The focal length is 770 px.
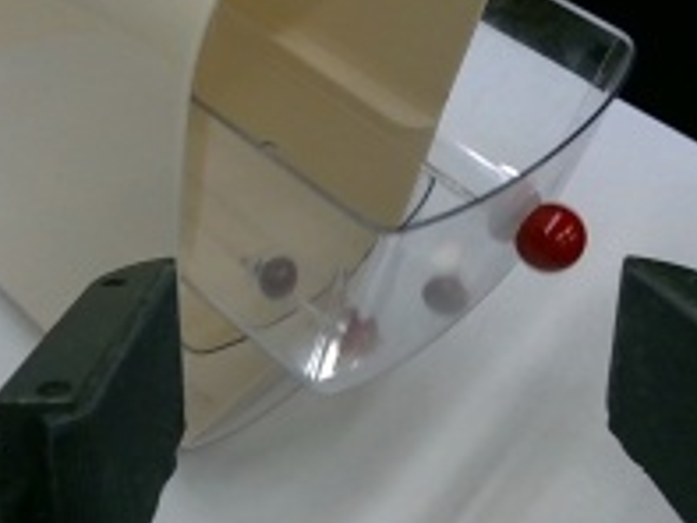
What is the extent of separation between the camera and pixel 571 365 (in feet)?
1.158

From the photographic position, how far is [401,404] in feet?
1.050

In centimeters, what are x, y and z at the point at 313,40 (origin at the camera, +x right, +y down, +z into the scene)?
(-1.3, -8.4, 29.2)

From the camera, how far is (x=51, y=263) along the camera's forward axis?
24.7 cm

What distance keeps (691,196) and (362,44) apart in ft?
0.890

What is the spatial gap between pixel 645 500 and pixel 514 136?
166 mm

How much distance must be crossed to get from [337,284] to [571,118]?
112 mm

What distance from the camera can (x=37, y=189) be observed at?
22.6cm

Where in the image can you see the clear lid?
(436, 242)

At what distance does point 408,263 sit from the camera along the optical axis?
0.507 feet

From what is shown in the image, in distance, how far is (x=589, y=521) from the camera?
30.1cm

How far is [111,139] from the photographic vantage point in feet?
0.601

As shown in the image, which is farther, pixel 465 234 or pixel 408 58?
pixel 408 58

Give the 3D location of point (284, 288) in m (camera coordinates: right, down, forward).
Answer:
(-0.014, 0.006, 0.171)

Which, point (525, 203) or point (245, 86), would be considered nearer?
point (525, 203)

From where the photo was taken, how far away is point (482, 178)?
0.855ft

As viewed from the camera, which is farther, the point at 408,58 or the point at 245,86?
the point at 245,86

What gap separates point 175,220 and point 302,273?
37 millimetres
